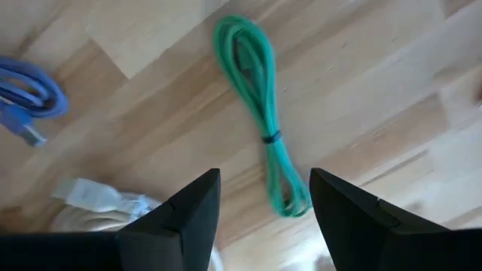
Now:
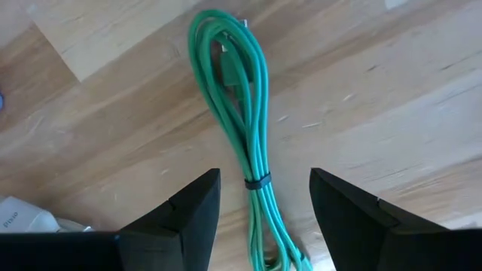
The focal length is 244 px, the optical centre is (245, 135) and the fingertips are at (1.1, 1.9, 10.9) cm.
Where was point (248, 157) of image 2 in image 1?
[264, 120]
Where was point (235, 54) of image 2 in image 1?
[249, 46]
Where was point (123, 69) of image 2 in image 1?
[163, 65]
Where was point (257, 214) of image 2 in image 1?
[274, 162]
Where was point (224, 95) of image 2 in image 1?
[243, 78]
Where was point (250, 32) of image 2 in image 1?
[261, 26]
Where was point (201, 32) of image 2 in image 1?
[224, 33]
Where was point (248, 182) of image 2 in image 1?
[265, 139]
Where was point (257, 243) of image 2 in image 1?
[276, 185]
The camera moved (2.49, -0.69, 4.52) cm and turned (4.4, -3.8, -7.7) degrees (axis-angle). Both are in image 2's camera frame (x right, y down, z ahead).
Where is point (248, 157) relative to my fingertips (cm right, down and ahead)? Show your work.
Match in image 1: (264, 120)
Lens distortion: small
Corrected for the turn = (264, 120) rotated by (-4.4, 3.8, 7.7) degrees = (281, 142)
Parallax in x = 281 − 248 = 33 px
Pixels from centre = 281 − 245 = 36 px
Depth = (focal length × move right − pixels from centre × move ahead) ÷ parallax = (244 × 2.49 − 36 × 4.52) ÷ 33 = (607.56 − 162.72) ÷ 33 = 444.84 ÷ 33 = 13.5 cm
Right of the camera = (x − centre x) × depth ÷ focal length = (248 − 245) × 13.5 ÷ 244 = 0.2 cm
Down from the camera = (y − centre y) × depth ÷ focal length = (157 − 135) × 13.5 ÷ 244 = 1.2 cm
Offset = (right, down, depth) − fingertips = (0.2, 1.2, 13.5) − (1.1, 1.9, 10.9) = (-0.9, -0.7, 2.6) cm
Would the fingertips close on that exact spot? no
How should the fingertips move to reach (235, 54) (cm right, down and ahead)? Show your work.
Match in image 1: (249, 46)
Lens distortion: small
Corrected for the turn = (249, 46) rotated by (-4.4, 3.8, 7.7) degrees = (275, 69)
Parallax in x = 275 − 235 = 40 px
Pixels from centre = 275 − 245 = 30 px
Depth = (focal length × move right − pixels from centre × move ahead) ÷ parallax = (244 × 2.49 − 30 × 4.52) ÷ 40 = (607.56 − 135.6) ÷ 40 = 471.96 ÷ 40 = 11.8 cm
Right of the camera = (x − centre x) × depth ÷ focal length = (235 − 245) × 11.8 ÷ 244 = -0.5 cm
Down from the camera = (y − centre y) × depth ÷ focal length = (54 − 135) × 11.8 ÷ 244 = -3.9 cm
Offset = (right, down, depth) − fingertips = (-0.5, -3.9, 11.8) − (1.1, 1.9, 10.9) = (-1.6, -5.8, 0.9) cm
Would the fingertips close on that exact spot? no
